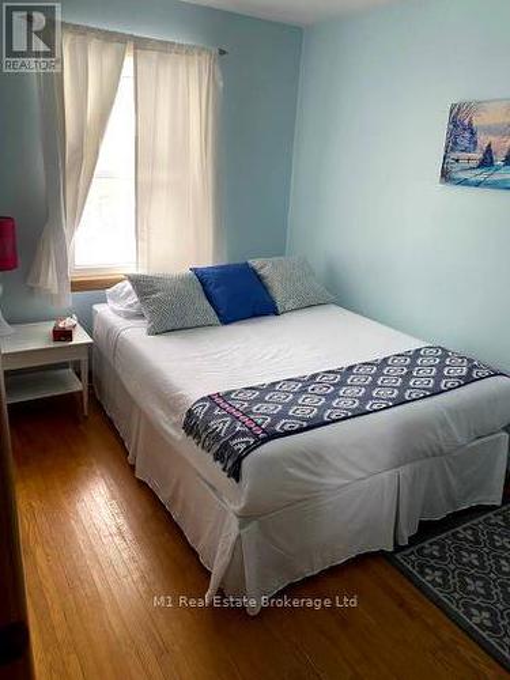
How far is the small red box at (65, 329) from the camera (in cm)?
282.2
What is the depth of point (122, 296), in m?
3.05
